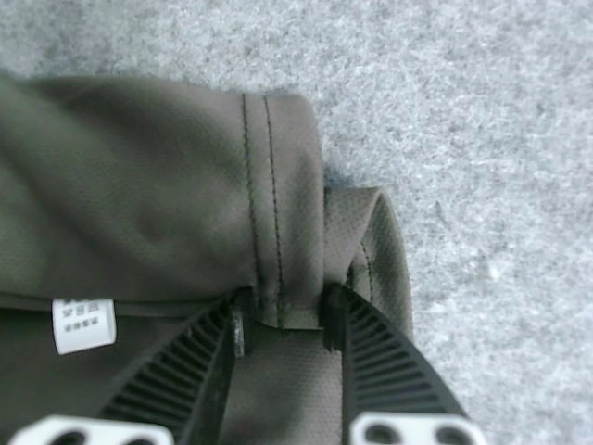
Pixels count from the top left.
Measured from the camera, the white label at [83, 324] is 5 in away.
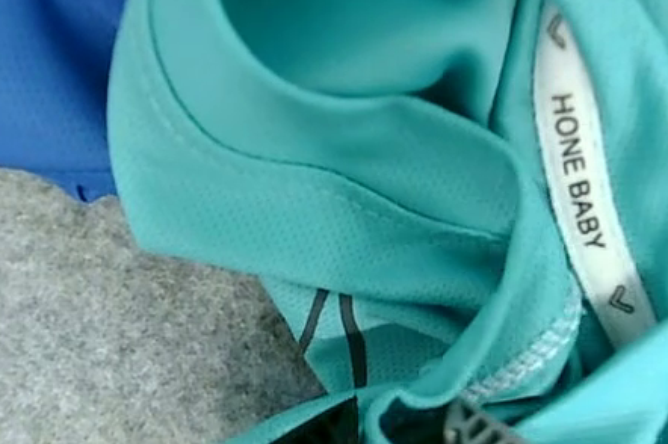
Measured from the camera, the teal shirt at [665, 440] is 5 in away.
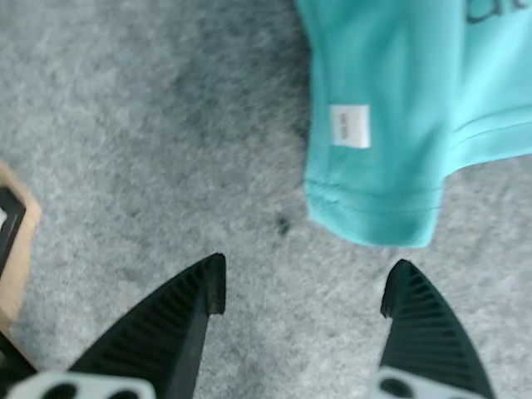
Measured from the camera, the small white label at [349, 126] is 6 in away.
